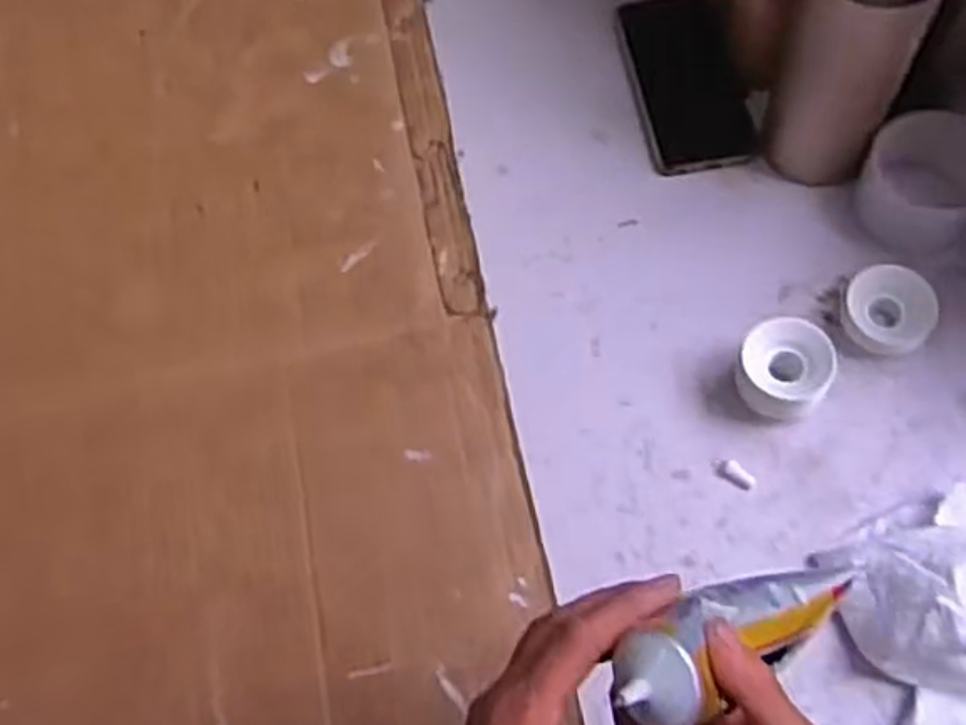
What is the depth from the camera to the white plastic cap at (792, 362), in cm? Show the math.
Edges: (786, 316), (786, 421)
Actual span across the view ≈ 7.0 cm
Apparent span = 421 - 316 = 105 px
Focal length ≈ 1070 px
Depth = focal length * actual span / apparent span = 1070 * 7.0 / 105 = 71.3 cm
